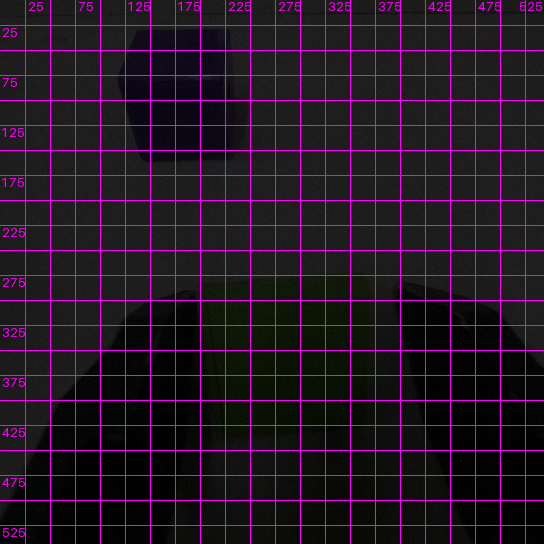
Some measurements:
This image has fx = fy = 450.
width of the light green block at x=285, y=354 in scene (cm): 3.3
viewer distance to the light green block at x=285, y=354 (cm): 8.5
